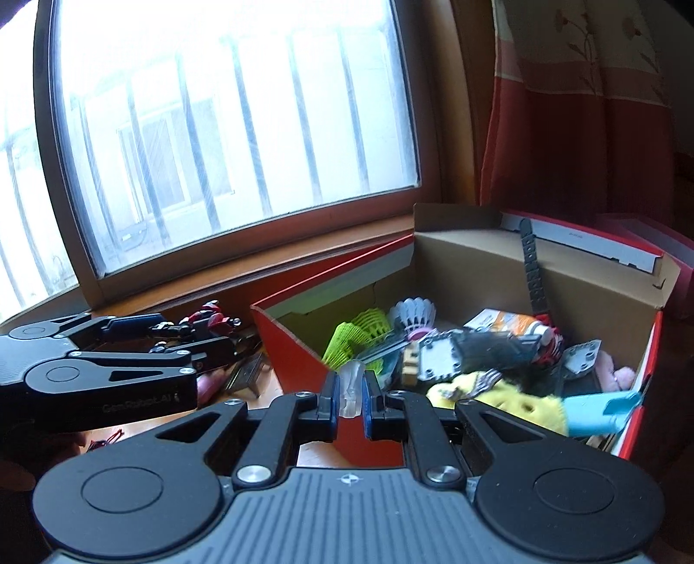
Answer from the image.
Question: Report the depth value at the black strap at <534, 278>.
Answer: 0.295m.

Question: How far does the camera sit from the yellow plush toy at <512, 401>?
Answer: 0.173m.

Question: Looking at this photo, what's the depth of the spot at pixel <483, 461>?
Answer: 0.064m.

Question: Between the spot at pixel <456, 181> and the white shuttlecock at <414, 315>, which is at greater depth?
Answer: The spot at pixel <456, 181>.

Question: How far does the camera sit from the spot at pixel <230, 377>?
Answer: 0.395m.

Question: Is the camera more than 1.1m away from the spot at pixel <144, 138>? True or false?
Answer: False.

